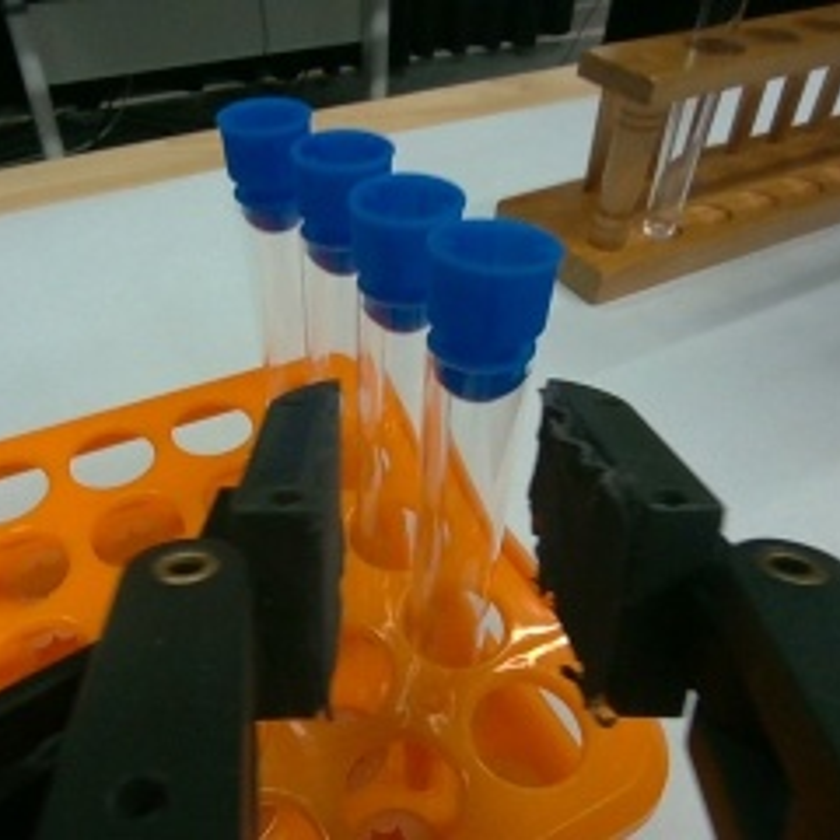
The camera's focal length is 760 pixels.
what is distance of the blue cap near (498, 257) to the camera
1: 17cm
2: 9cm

2

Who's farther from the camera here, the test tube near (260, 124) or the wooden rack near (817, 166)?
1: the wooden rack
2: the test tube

1

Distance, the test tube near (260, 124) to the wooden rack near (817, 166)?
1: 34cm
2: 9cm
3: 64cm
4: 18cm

1

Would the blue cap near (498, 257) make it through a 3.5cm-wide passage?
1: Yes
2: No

1

